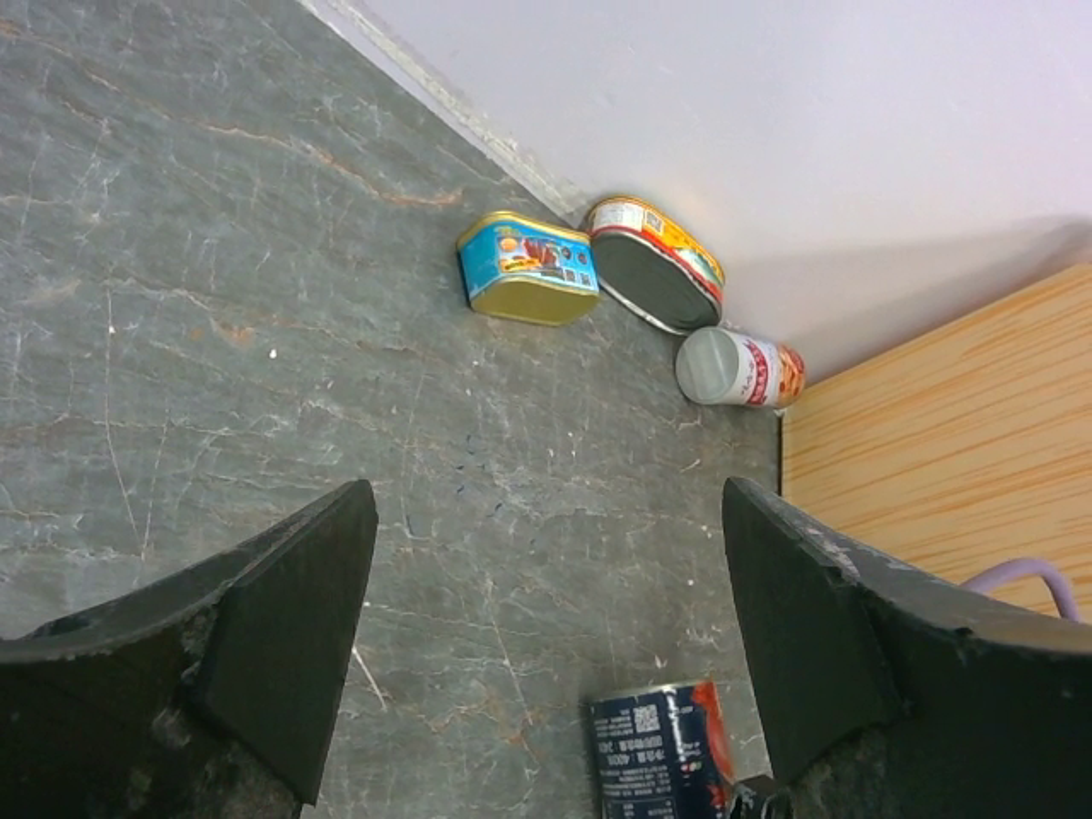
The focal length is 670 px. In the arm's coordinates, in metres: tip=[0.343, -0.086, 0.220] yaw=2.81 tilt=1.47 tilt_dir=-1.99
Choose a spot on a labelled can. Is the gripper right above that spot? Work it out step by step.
Labelled can: pixel (661, 743)
Going straight down, the gripper lands at: (232, 651)
Error right in the image ~ 0.207 m
Error up in the image ~ -0.029 m
Image right, in the arm's axes = (cos(yaw), sin(yaw)) = (cos(2.81), sin(2.81)) = (-0.946, 0.326)
Image up, in the arm's axes = (-sin(yaw), cos(yaw)) = (-0.326, -0.946)
Move = error right * image right + error up * image up = 0.207 * (-0.946, 0.326) + (-0.029) * (-0.326, -0.946) = (-0.186, 0.095) m
Target = tip + move = (0.343, -0.086) + (-0.186, 0.095) = (0.157, 0.009) m
Length of the move = sqrt((-0.186)**2 + 0.095**2) = 0.209 m
Lined up (within 0.02 m)? 0.209 >= 0.02, so no
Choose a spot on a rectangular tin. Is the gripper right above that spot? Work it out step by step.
Rectangular tin: pixel (529, 268)
Going straight down, the gripper lands at: (232, 651)
Error right in the image ~ 0.110 m
Error up in the image ~ 0.244 m
Image right, in the arm's axes = (cos(yaw), sin(yaw)) = (cos(2.81), sin(2.81)) = (-0.946, 0.326)
Image up, in the arm's axes = (-sin(yaw), cos(yaw)) = (-0.326, -0.946)
Move = error right * image right + error up * image up = 0.110 * (-0.946, 0.326) + 0.244 * (-0.326, -0.946) = (-0.184, -0.195) m
Target = tip + move = (0.343, -0.086) + (-0.184, -0.195) = (0.159, -0.281) m
Length of the move = sqrt((-0.184)**2 + (-0.195)**2) = 0.268 m
Lined up (within 0.02 m)? 0.268 >= 0.02, so no
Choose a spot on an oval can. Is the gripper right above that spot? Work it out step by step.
Oval can: pixel (654, 265)
Going straight down, the gripper lands at: (232, 651)
Error right in the image ~ 0.234 m
Error up in the image ~ 0.321 m
Image right, in the arm's axes = (cos(yaw), sin(yaw)) = (cos(2.81), sin(2.81)) = (-0.946, 0.326)
Image up, in the arm's axes = (-sin(yaw), cos(yaw)) = (-0.326, -0.946)
Move = error right * image right + error up * image up = 0.234 * (-0.946, 0.326) + 0.321 * (-0.326, -0.946) = (-0.326, -0.227) m
Target = tip + move = (0.343, -0.086) + (-0.326, -0.227) = (0.017, -0.313) m
Length of the move = sqrt((-0.326)**2 + (-0.227)**2) = 0.397 m
Lined up (within 0.02 m)? 0.397 >= 0.02, so no
